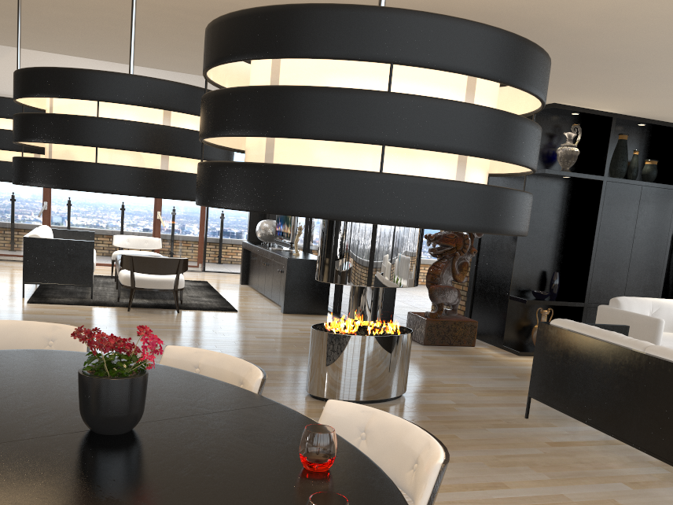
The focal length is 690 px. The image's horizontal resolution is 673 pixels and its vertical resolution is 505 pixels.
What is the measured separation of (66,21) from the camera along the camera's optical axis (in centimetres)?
599

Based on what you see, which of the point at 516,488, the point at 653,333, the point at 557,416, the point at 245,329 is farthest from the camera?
the point at 245,329

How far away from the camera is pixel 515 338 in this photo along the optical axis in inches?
316

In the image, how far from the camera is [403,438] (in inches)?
80.9

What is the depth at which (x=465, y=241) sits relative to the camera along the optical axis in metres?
8.00

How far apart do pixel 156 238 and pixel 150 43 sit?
5.60 metres

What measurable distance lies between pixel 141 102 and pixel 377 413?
1186mm

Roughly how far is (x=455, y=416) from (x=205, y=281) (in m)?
7.33

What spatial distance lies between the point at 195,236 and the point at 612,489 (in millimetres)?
10451

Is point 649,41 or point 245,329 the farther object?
point 245,329

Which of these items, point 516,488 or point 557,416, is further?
point 557,416

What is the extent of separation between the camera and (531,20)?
4656 mm

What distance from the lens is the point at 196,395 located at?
2309 mm

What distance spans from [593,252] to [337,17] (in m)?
7.55

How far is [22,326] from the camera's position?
122 inches

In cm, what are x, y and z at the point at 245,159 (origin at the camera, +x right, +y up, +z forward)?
(-14, 14, 110)

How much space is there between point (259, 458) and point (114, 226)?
13578 millimetres

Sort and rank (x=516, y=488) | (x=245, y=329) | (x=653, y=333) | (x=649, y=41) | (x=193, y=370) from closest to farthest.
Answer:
(x=193, y=370)
(x=516, y=488)
(x=649, y=41)
(x=653, y=333)
(x=245, y=329)

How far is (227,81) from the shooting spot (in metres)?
1.23

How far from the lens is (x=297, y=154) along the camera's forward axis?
985 mm

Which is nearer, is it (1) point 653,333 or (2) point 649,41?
(2) point 649,41

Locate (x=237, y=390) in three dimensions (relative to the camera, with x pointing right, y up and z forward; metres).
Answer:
(-0.35, -0.49, 2.41)

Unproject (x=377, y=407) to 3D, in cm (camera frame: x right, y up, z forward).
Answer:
(31, -115, 510)
